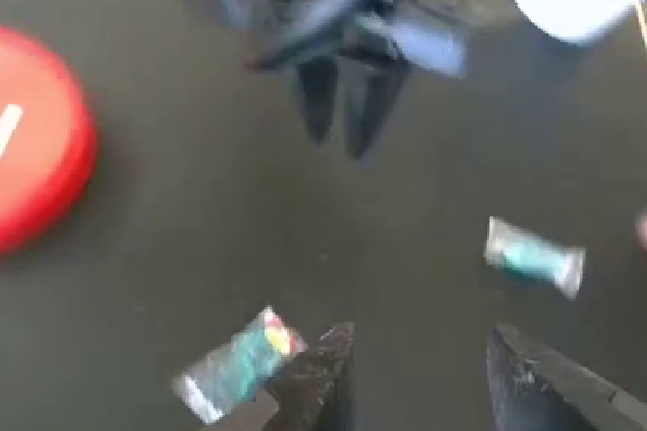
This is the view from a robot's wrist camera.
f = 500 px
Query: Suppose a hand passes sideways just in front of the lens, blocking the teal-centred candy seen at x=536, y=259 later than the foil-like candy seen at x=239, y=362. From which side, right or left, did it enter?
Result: left
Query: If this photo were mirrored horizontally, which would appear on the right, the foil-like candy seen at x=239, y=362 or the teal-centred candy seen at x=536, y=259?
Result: the foil-like candy
